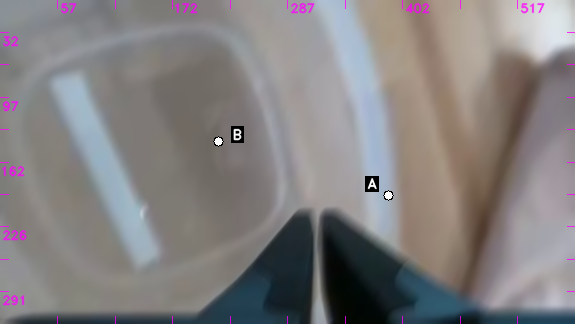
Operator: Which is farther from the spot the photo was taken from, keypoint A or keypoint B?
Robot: Keypoint A
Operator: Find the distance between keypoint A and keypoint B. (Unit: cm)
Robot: About 10.3 centimeters
